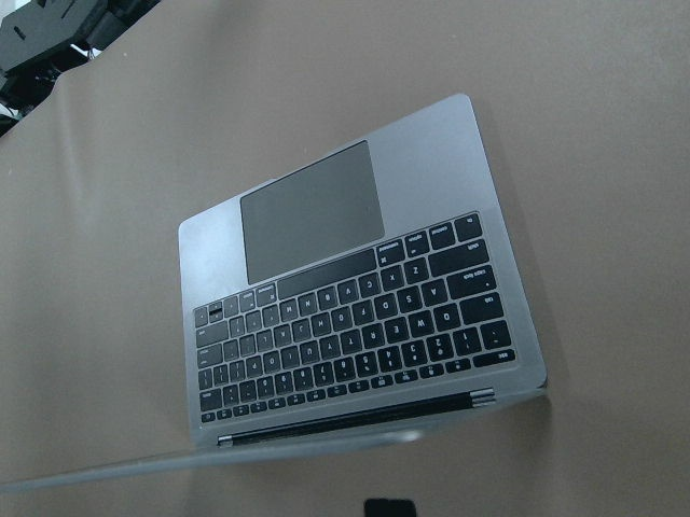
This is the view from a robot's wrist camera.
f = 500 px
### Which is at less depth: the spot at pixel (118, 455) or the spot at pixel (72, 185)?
The spot at pixel (118, 455)

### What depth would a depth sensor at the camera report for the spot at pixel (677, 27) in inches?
About 12.0 inches

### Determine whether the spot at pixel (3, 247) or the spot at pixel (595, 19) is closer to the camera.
The spot at pixel (595, 19)

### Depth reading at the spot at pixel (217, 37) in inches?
About 21.2 inches

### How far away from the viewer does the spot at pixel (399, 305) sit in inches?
About 14.0 inches

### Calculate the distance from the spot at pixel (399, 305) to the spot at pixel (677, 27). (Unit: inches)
About 9.7 inches

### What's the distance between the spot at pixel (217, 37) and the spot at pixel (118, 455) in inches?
About 17.6 inches

